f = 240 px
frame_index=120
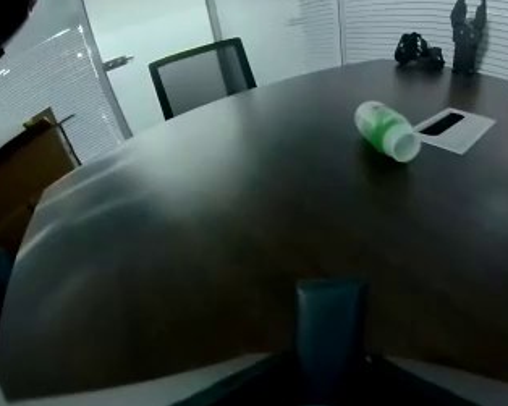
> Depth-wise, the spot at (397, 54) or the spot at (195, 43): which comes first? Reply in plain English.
In the depth comparison of the spot at (397, 54) and the spot at (195, 43), the closer one is the spot at (397, 54).
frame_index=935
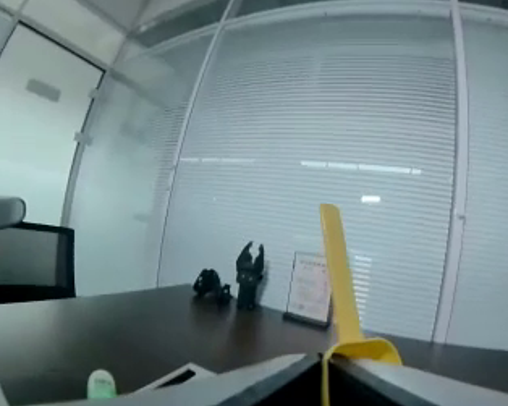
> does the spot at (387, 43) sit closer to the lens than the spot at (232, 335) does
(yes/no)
No
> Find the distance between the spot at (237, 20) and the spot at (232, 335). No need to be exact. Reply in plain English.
Between the spot at (237, 20) and the spot at (232, 335), the distance is 1631 millimetres.
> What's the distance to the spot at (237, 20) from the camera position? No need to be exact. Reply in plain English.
Seen from the camera, the spot at (237, 20) lies at a depth of 1360 millimetres.
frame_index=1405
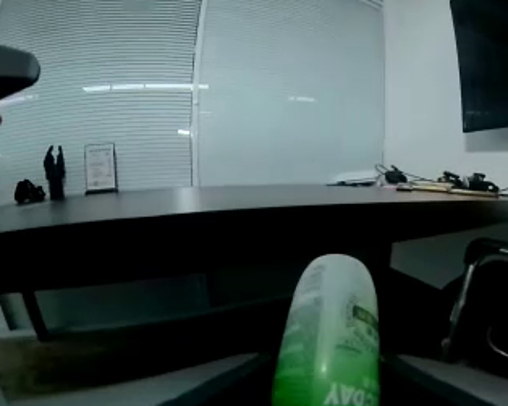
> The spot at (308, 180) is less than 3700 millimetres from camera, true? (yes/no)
Yes
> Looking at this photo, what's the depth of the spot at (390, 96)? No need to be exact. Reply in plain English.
Measured from the camera, the spot at (390, 96) is 1512 millimetres away.
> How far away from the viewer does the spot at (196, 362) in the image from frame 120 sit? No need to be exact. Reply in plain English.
The spot at (196, 362) in the image from frame 120 appears at a camera distance of 118 millimetres.
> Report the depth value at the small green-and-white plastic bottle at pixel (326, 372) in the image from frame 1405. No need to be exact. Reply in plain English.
The depth of the small green-and-white plastic bottle at pixel (326, 372) in the image from frame 1405 is 68 millimetres.
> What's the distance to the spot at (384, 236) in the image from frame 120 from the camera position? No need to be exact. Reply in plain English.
The camera is separated from the spot at (384, 236) in the image from frame 120 by 147 millimetres.
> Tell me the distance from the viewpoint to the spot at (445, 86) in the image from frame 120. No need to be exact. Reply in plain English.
The spot at (445, 86) in the image from frame 120 appears at a camera distance of 411 millimetres.
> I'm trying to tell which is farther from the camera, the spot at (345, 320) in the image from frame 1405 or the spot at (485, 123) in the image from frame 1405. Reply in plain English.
Between the spot at (485, 123) in the image from frame 1405 and the spot at (345, 320) in the image from frame 1405, the one that lies farther from the camera is the spot at (485, 123) in the image from frame 1405.
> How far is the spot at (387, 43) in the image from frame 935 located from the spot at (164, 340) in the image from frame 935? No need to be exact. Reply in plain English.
In the real scene, the spot at (387, 43) in the image from frame 935 and the spot at (164, 340) in the image from frame 935 are separated by 1351 millimetres, point to point.
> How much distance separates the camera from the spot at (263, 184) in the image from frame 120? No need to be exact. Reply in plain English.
By my estimate, the spot at (263, 184) in the image from frame 120 is 239 millimetres from the camera.
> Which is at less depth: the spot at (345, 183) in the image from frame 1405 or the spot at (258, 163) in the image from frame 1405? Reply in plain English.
Of the spot at (345, 183) in the image from frame 1405 and the spot at (258, 163) in the image from frame 1405, the lower depth value goes to the spot at (345, 183) in the image from frame 1405.
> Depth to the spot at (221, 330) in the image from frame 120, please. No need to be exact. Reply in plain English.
The spot at (221, 330) in the image from frame 120 appears at a camera distance of 129 millimetres.
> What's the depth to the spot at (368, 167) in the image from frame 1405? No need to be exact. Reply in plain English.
The distance from the camera to the spot at (368, 167) in the image from frame 1405 comes out to 1591 millimetres.
